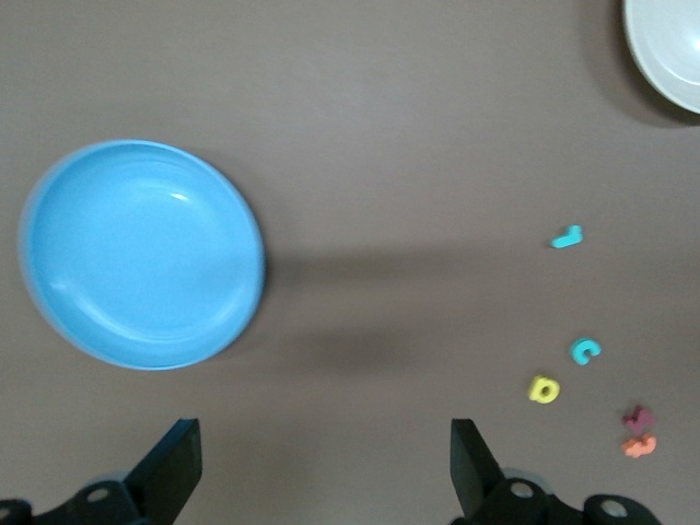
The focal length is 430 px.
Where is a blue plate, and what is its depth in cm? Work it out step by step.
Location: (142, 252)
Edges: (141, 141), (141, 369)
Size in pixels = 369 - 141 = 228 px
Actual size ≈ 19.5 cm
Distance from the camera = focal length · actual size / size in pixels = 430 · 19.5 / 228 = 36.8 cm
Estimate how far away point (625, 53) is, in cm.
35.8
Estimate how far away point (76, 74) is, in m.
0.347
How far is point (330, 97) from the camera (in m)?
0.357
